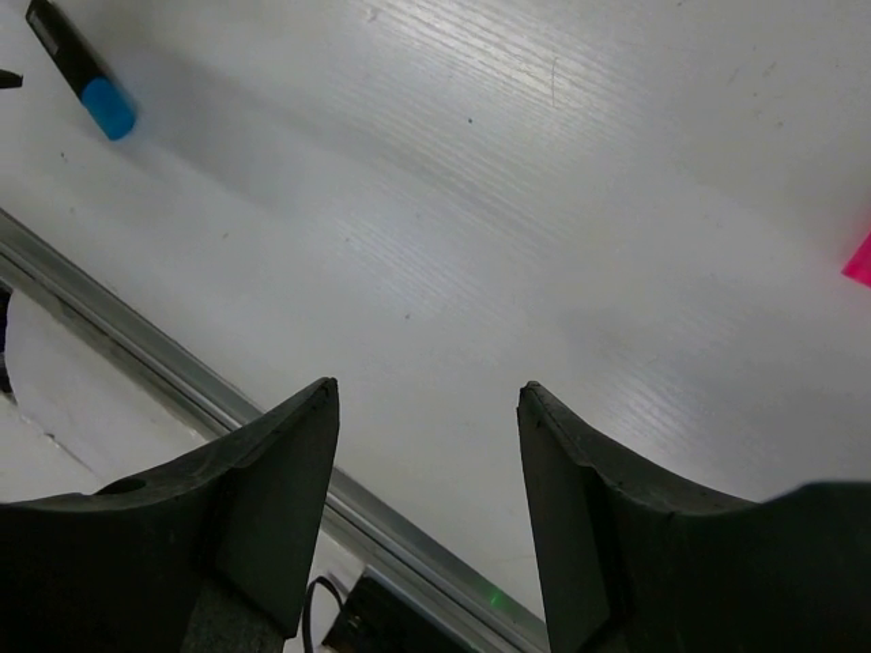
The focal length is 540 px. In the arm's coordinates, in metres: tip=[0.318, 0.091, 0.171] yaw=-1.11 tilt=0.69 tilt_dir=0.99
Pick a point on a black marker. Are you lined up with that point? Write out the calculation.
Black marker: at (104, 101)
Going straight down, the gripper lands at: (551, 281)
Gap right in the picture ≈ -0.308 m
Gap up in the picture ≈ 0.102 m
Picture right, in the arm's axes = (cos(yaw), sin(yaw)) = (cos(-1.11), sin(-1.11)) = (0.445, -0.896)
Picture up, in the arm's axes = (-sin(yaw), cos(yaw)) = (0.896, 0.445)
Move = gap right × picture right + gap up × picture up = -0.308 × (0.445, -0.896) + 0.102 × (0.896, 0.445) = (-0.046, 0.321) m
Goal = tip + move = (0.318, 0.091) + (-0.046, 0.321) = (0.272, 0.412) m
Length of the move = √((-0.046)² + 0.321²) = 0.324 m
Lined up (within 0.02 m)? 0.324 ≥ 0.02, so no
